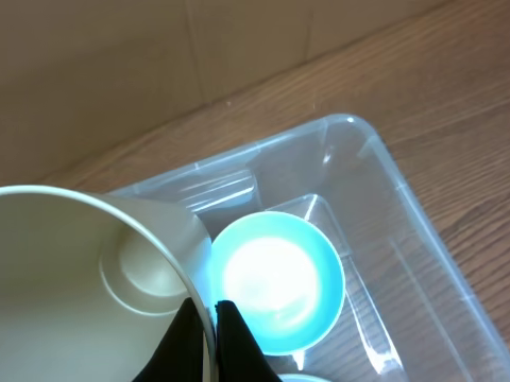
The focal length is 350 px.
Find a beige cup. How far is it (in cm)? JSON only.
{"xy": [33, 285], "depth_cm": 12.8}
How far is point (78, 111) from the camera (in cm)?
36.7
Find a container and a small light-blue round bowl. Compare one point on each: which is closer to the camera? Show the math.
Container: at (413, 333), depth ≈ 29.0 cm
Small light-blue round bowl: at (273, 266), depth ≈ 33.0 cm
Compare the depths: 29.0 < 33.0
Closer to the camera: container
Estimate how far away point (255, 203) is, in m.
0.337
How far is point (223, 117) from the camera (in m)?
0.446
